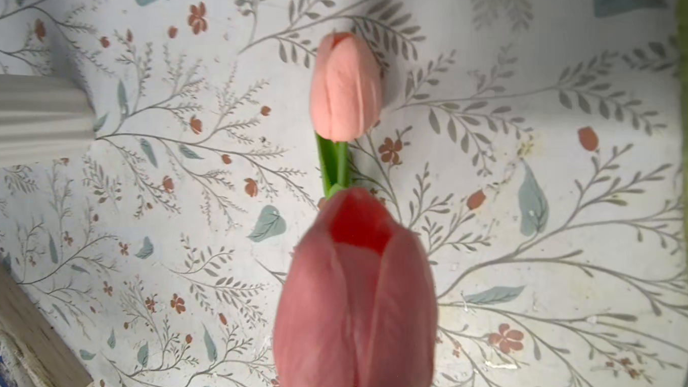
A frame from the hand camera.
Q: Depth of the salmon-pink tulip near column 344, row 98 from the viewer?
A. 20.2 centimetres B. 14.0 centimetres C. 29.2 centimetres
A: B.
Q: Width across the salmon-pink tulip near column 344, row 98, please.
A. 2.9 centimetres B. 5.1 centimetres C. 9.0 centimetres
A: A.
